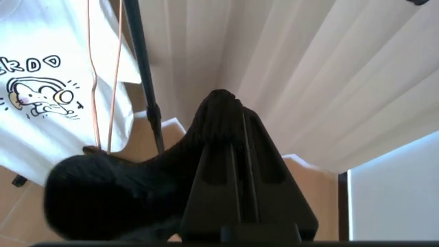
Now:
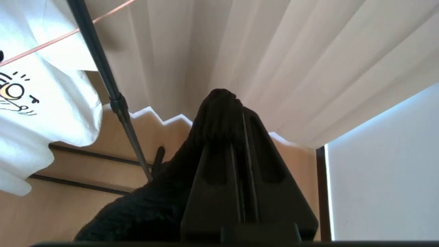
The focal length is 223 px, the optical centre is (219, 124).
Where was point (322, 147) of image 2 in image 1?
[344, 172]
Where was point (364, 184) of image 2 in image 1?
[390, 216]
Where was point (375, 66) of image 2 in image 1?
[404, 94]
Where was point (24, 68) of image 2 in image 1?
[76, 77]
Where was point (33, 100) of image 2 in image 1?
[79, 106]
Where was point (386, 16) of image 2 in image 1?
[416, 46]
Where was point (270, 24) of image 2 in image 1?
[298, 49]
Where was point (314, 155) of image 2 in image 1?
[336, 180]
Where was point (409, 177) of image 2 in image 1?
out of view
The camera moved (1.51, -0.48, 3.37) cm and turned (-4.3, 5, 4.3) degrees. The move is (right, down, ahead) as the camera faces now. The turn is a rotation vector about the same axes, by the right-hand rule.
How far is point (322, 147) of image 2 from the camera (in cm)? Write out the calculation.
Same point in image 1: (344, 172)
Lens distortion: small
Corrected for the turn = (344, 172) rotated by (4.3, -5, -4.3) degrees = (321, 145)
Shift in y = 145 - 147 = -2 px, too small to triangulate
Estimated depth ≈ 142.6 cm
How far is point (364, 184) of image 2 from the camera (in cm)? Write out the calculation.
Same point in image 1: (390, 216)
Lens distortion: small
Corrected for the turn = (390, 216) rotated by (4.3, -5, -4.3) degrees = (362, 181)
Shift in y = 181 - 184 = -3 px, too small to triangulate
Estimated depth ≈ 102.9 cm
